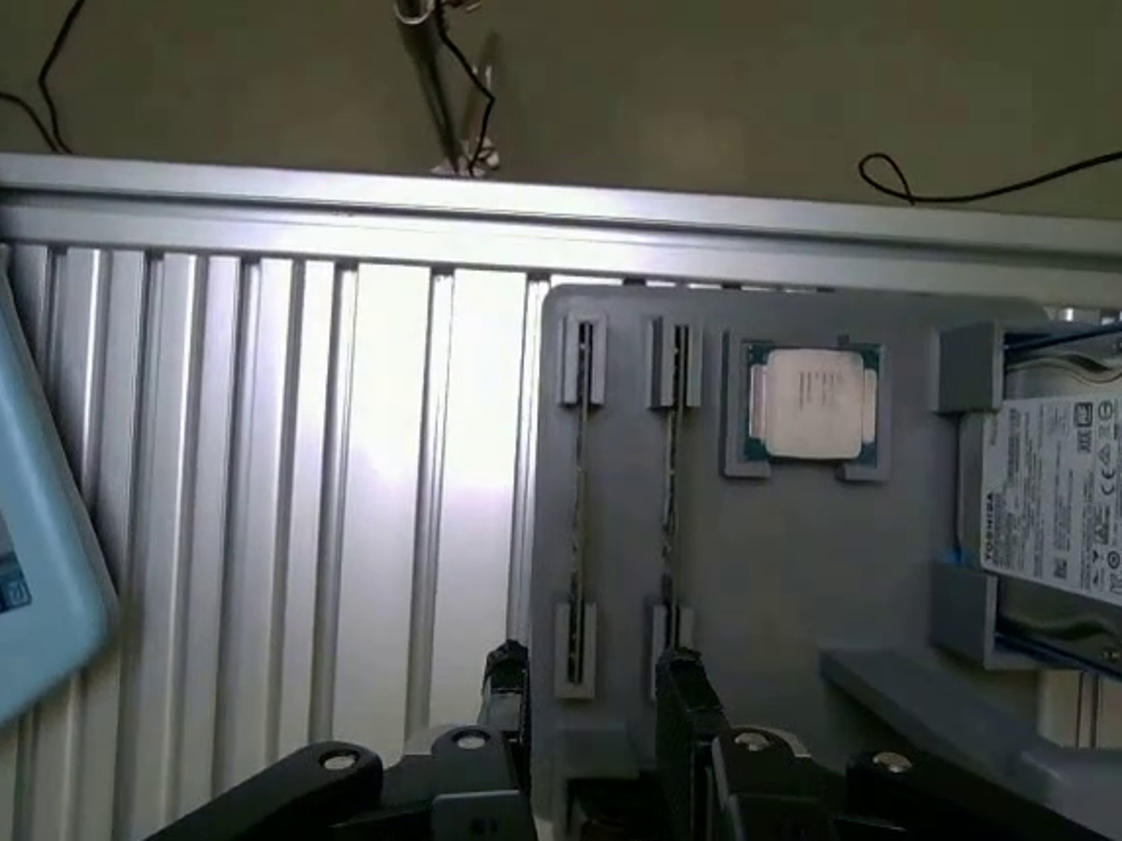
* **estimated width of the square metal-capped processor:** 4.9 centimetres
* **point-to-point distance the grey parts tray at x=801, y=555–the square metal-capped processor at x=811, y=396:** 6.4 centimetres
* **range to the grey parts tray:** 30.6 centimetres
